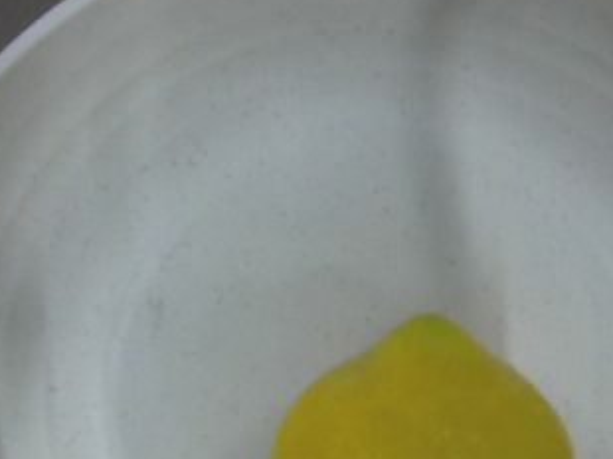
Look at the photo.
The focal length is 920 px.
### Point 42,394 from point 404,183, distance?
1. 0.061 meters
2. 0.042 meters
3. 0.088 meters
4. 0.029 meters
3

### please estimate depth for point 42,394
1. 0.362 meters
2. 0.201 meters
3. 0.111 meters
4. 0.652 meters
2

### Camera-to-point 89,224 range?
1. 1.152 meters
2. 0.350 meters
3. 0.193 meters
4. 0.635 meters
3

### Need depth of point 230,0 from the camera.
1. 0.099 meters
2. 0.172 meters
2

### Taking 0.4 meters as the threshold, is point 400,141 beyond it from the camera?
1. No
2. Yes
1

